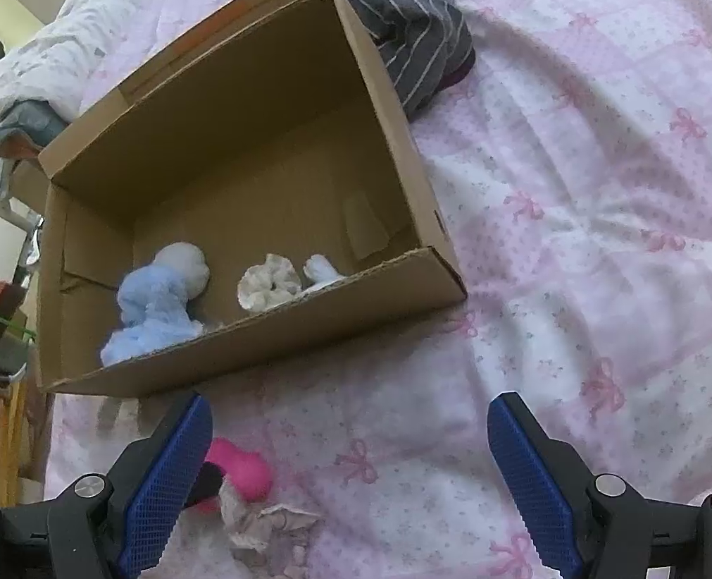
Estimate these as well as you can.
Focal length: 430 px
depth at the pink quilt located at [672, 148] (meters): 0.19
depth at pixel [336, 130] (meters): 0.31
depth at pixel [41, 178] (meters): 0.80
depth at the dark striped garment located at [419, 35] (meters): 0.28
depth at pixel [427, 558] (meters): 0.18
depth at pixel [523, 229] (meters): 0.24
